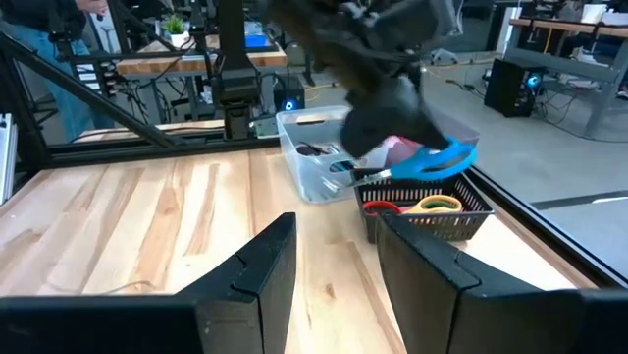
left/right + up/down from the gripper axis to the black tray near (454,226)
Right by 159 millimeters, down by 138 millimeters.

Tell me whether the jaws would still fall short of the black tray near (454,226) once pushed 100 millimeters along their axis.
Yes.

